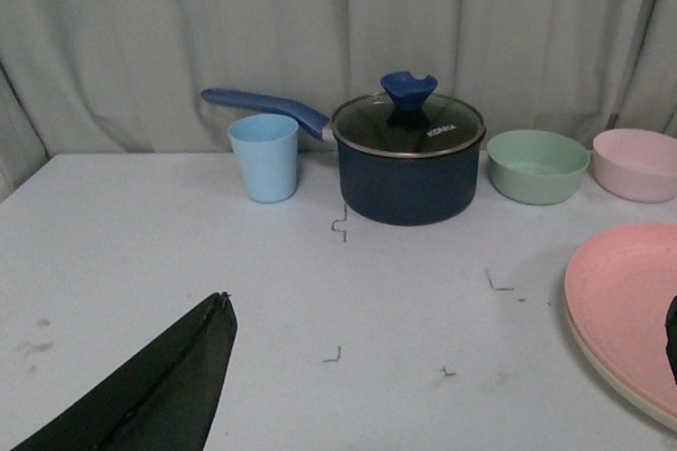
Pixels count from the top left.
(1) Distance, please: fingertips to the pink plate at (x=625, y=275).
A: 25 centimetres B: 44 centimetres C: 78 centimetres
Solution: B
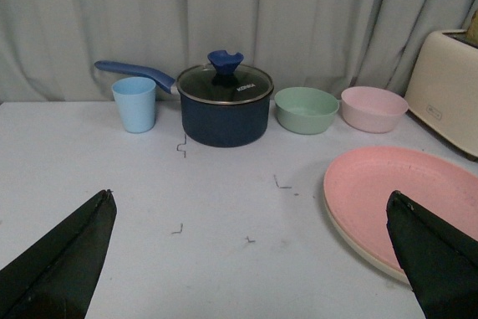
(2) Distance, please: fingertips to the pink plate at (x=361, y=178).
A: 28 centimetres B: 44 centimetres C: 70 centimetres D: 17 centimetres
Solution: B
